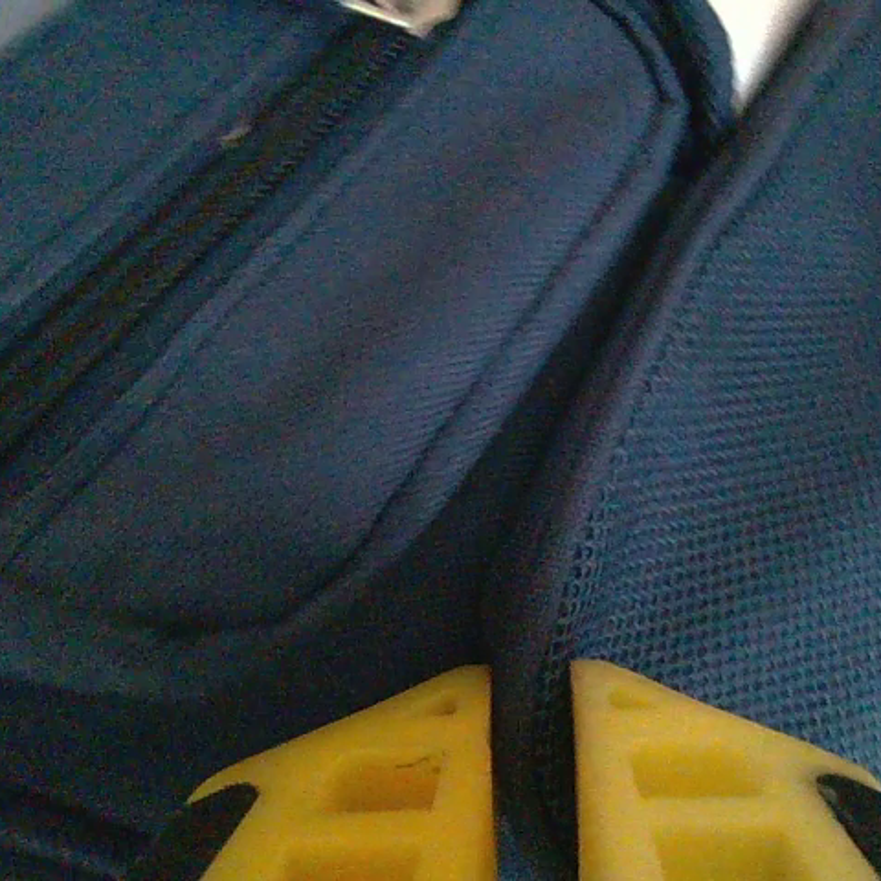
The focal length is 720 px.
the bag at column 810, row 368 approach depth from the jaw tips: 2.3 in
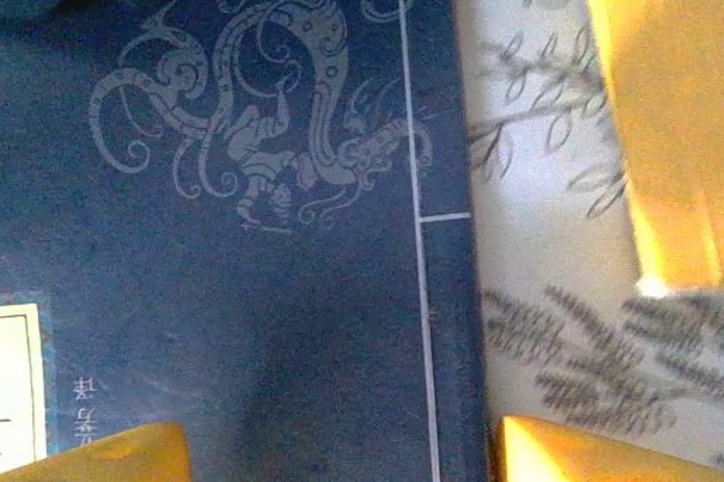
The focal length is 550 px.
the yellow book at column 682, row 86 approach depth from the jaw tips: 0.3 in
